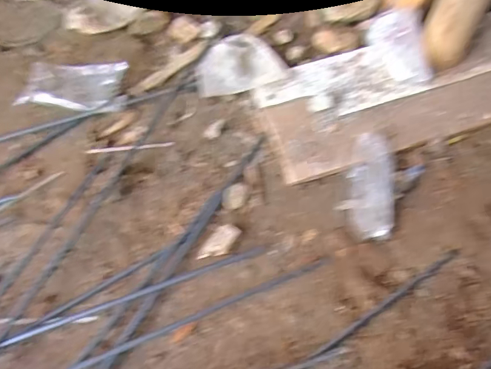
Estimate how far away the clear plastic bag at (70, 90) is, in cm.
60.5
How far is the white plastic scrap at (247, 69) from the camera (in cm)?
62.3
